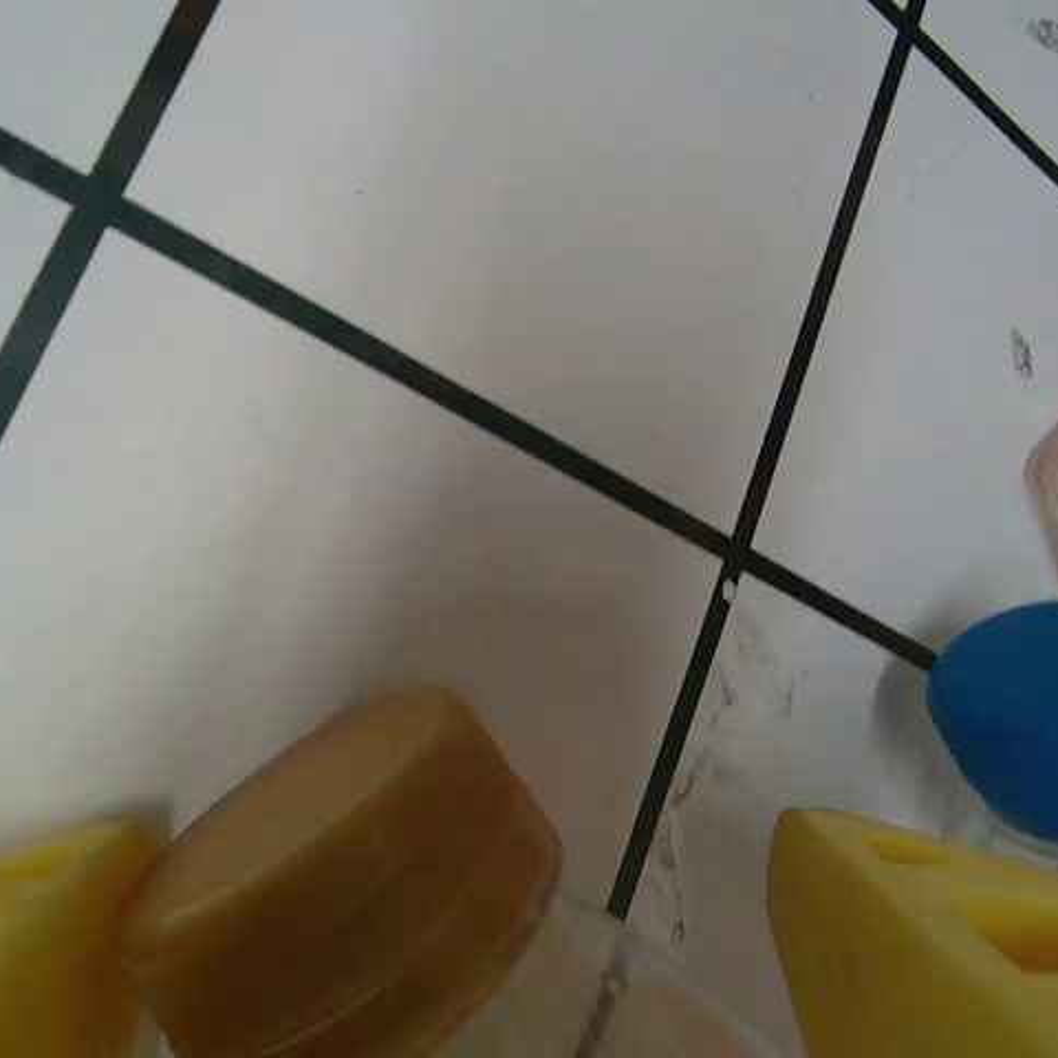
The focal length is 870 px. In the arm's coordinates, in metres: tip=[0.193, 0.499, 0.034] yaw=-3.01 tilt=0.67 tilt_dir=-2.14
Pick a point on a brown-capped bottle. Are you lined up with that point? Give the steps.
Brown-capped bottle: pixel (340, 869)
Going straight down, the gripper lands at: (457, 859)
Error right in the picture ≈ -0.019 m
Error up in the picture ≈ 0.007 m
Picture right, in the arm's axes = (cos(yaw), sin(yaw)) = (cos(-3.01), sin(-3.01)) = (-0.991, -0.131)
Picture up, in the arm's axes = (-sin(yaw), cos(yaw)) = (0.131, -0.991)
Move = error right × picture right + error up × picture up = -0.019 × (-0.991, -0.131) + 0.007 × (0.131, -0.991) = (0.020, -0.004) m
Goal = tip + move = (0.193, 0.499) + (0.020, -0.004) = (0.213, 0.495) m
Length of the move = √(0.020² + (-0.004)²) = 0.02040 m
Lined up (within 0.02 m)? 0.02040 ≥ 0.02, so no
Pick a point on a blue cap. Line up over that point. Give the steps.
Blue cap: pixel (1050, 717)
Going straight down, the gripper lands at: (457, 859)
Error right in the picture ≈ 0.078 m
Error up in the picture ≈ 0.010 m
Picture right, in the arm's axes = (cos(yaw), sin(yaw)) = (cos(-3.01), sin(-3.01)) = (-0.991, -0.131)
Picture up, in the arm's axes = (-sin(yaw), cos(yaw)) = (0.131, -0.991)
Move = error right × picture right + error up × picture up = 0.078 × (-0.991, -0.131) + 0.010 × (0.131, -0.991) = (-0.076, -0.020) m
Goal = tip + move = (0.193, 0.499) + (-0.076, -0.020) = (0.117, 0.479) m
Length of the move = √((-0.076)² + (-0.020)²) = 0.079 m
Lined up to begin with (within 0.02 m)? 0.079 ≥ 0.02, so no
